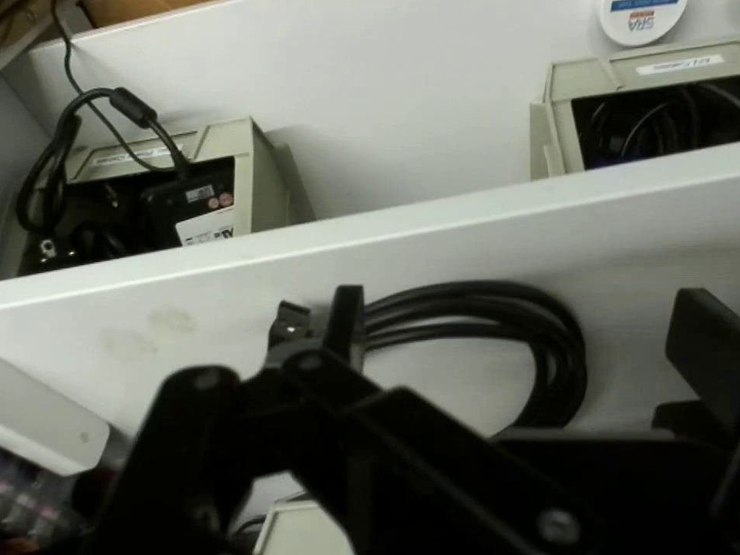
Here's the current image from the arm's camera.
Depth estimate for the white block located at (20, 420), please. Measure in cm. 25.5
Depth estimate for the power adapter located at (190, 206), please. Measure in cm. 43.8
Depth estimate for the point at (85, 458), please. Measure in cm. 27.5
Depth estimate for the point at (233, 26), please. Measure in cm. 46.1
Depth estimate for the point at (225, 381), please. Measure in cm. 10.7
